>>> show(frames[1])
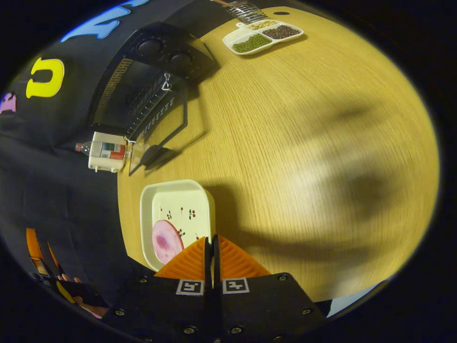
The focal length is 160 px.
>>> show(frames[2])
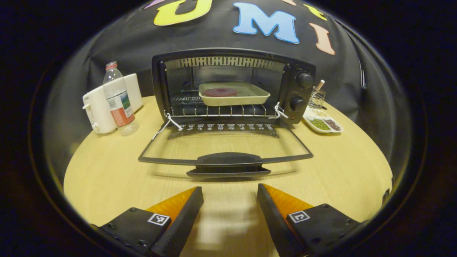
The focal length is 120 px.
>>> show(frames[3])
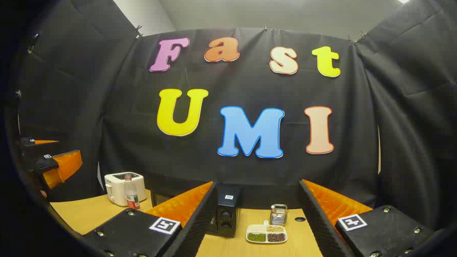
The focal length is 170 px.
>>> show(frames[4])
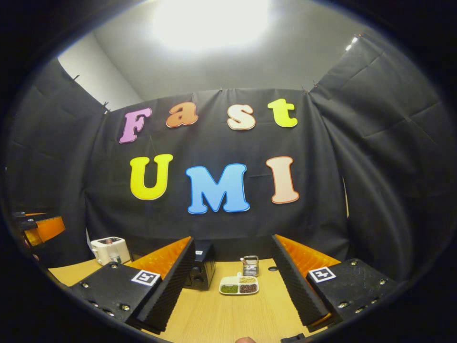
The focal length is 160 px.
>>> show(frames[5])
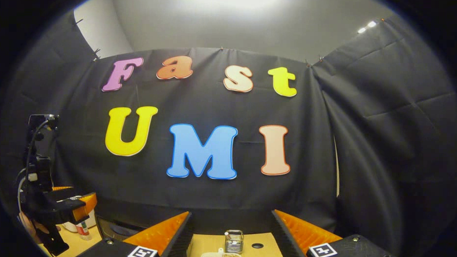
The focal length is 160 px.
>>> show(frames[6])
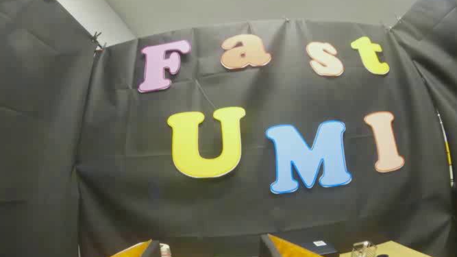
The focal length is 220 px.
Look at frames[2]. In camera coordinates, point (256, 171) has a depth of 16.4 cm.
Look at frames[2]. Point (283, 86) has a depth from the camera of 23.9 cm.
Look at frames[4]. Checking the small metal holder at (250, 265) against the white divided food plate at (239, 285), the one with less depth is the white divided food plate.
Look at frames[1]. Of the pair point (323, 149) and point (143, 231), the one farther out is point (143, 231).
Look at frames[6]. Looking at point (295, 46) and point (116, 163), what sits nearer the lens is point (116, 163).
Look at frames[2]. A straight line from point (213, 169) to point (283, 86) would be 23.6 cm long.
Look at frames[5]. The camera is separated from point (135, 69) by 90.1 cm.
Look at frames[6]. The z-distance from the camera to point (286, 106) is 101.0 cm.
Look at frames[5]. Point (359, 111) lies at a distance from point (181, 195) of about 112.9 cm.
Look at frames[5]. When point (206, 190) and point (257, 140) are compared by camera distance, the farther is point (257, 140).
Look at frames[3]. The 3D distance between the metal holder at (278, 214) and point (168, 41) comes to 145.3 cm.
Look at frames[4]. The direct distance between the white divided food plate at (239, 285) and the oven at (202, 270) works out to 16.5 cm.
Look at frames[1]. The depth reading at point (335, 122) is 12.3 cm.
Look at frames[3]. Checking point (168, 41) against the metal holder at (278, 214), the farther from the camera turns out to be point (168, 41).
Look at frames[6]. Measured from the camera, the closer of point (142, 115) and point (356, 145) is point (356, 145).
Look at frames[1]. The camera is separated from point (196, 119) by 25.7 cm.
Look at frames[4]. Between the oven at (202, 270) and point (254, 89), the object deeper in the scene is point (254, 89).
